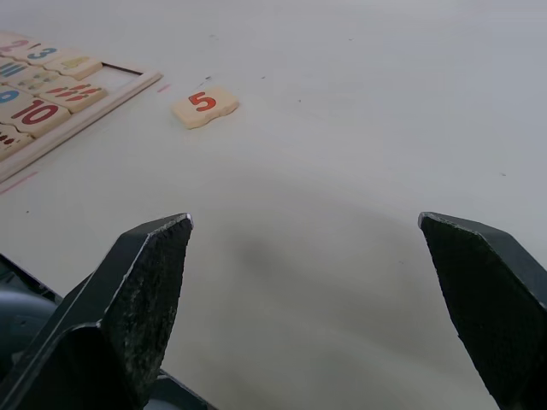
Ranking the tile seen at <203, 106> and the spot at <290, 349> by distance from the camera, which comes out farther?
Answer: tile seen at <203, 106>
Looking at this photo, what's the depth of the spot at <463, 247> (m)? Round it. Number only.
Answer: 0.08
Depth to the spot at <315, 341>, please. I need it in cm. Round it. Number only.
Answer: 11
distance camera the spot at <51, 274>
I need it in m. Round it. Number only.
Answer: 0.13
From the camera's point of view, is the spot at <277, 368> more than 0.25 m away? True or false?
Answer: false
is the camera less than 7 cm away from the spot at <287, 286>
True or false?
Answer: false
